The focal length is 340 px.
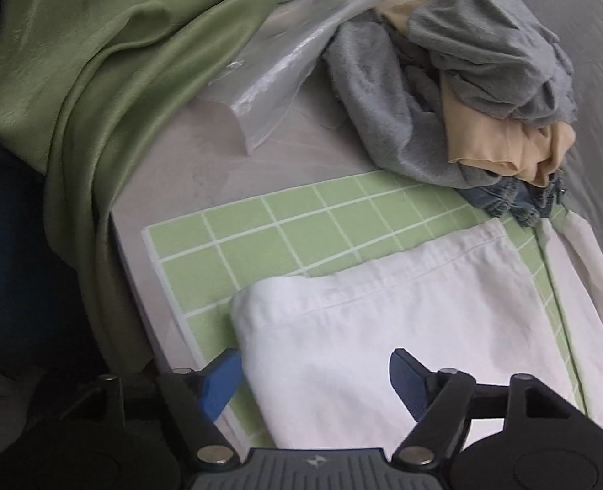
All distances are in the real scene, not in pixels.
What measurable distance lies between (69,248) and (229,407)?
9.51 inches

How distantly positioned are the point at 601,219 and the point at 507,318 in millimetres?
444

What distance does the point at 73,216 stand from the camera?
0.214 meters

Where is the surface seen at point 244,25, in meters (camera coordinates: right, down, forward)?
(-0.057, -0.214, 0.277)

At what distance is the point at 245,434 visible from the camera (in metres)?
0.160

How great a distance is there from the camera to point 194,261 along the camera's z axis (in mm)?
199

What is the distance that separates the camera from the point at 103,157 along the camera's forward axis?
0.203 m

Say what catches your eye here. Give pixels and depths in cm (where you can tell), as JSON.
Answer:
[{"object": "clear plastic bag", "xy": [269, 75]}, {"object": "white cotton trousers", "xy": [388, 326], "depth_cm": 22.5}, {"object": "green grid-lined mat", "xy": [297, 226], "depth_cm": 24.1}, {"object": "draped green satin curtain", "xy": [101, 79], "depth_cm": 23.0}]

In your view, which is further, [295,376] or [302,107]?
[302,107]

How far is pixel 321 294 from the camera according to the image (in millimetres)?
212

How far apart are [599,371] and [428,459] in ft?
1.686

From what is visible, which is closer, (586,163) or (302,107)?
(302,107)

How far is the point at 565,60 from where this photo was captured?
0.895ft

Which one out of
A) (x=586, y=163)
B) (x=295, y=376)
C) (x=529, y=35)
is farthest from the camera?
(x=586, y=163)

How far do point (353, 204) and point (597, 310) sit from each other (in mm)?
501

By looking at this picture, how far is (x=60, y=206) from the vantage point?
0.834 feet

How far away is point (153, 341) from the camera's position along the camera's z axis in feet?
0.555

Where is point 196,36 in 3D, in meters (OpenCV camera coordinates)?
(-0.090, -0.178, 0.240)
